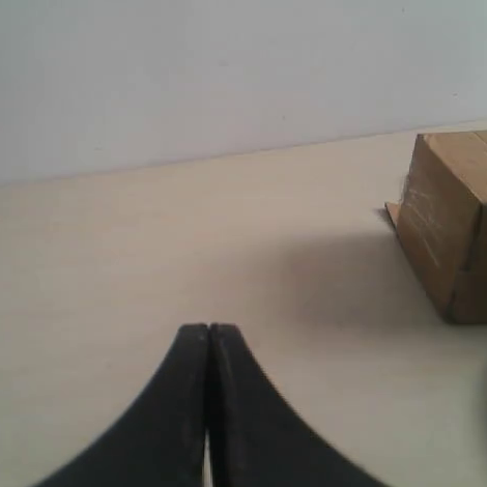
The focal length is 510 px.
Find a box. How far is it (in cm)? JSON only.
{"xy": [466, 218], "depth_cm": 35.3}
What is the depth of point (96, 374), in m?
0.373
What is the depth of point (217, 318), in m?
0.415
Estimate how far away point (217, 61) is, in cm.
64.0
